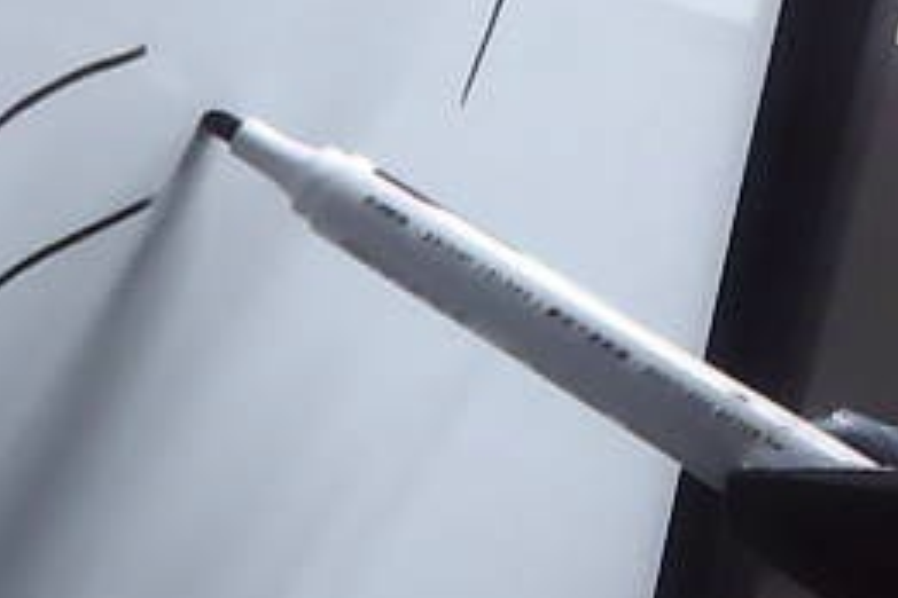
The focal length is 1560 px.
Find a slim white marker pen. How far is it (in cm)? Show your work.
Location: (665, 393)
Edge pixels: (203, 126), (788, 469)
Size in pixels = sqrt((788 - 203)**2 + (469 - 126)**2) = 678 px
Actual size ~ 10.9 cm
Distance from the camera = focal length * actual size / size in pixels = 1560 * 10.9 / 678 = 25.1 cm
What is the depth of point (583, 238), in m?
0.38
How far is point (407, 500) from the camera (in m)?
0.37
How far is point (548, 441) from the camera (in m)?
0.41
